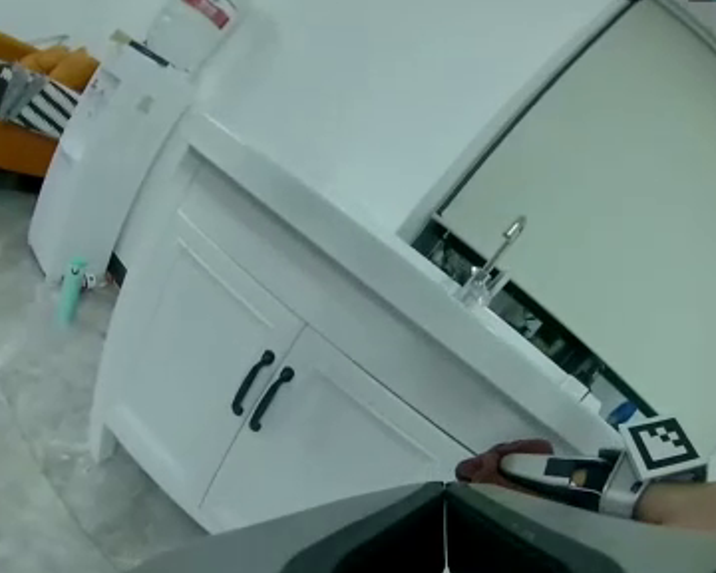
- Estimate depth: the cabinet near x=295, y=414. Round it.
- Approx. 39 cm
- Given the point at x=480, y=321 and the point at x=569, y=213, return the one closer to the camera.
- The point at x=480, y=321
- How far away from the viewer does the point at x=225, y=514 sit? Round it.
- Approx. 44 cm
